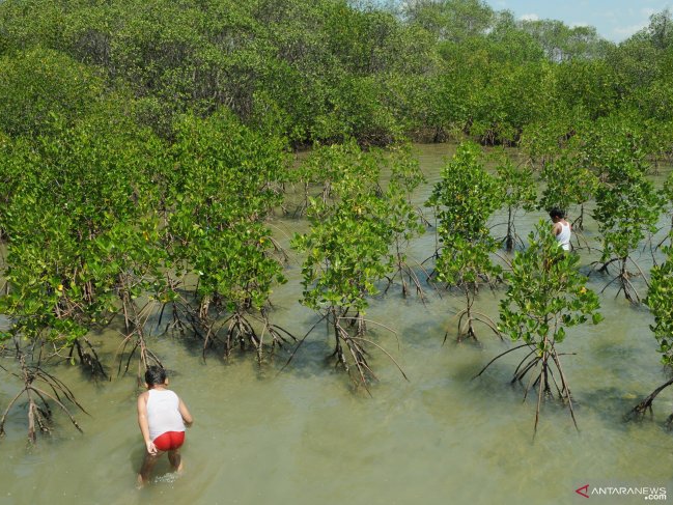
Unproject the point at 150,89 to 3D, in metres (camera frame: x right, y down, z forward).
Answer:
(-10.07, -8.83, 29.99)

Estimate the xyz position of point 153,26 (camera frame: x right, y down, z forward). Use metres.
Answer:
(-9.49, -11.75, 28.74)

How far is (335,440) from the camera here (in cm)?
866

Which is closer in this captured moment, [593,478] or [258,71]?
[593,478]

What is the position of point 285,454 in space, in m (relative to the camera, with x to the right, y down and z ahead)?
(-0.77, 3.06, 8.37)

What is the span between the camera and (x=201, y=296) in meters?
12.5

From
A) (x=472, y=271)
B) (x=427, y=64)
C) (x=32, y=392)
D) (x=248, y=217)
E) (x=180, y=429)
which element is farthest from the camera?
(x=427, y=64)

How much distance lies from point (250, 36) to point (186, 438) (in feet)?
95.3

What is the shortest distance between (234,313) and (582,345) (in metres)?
7.05

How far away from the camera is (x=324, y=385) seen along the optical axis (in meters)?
10.1

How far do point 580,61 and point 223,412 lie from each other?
42687 mm

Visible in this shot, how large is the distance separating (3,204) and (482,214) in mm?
12035

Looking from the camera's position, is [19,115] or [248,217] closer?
[248,217]

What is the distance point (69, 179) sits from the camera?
14.3 meters

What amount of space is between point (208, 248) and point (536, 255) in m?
5.89

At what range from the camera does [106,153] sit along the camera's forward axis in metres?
15.6

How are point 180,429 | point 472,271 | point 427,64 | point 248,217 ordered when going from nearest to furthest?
point 180,429
point 472,271
point 248,217
point 427,64

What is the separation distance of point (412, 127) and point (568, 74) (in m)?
14.1

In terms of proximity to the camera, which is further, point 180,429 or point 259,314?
point 259,314

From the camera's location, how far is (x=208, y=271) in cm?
1049

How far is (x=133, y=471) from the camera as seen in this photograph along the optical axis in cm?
807

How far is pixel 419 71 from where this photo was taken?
129 feet

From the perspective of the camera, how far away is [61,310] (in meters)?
11.2
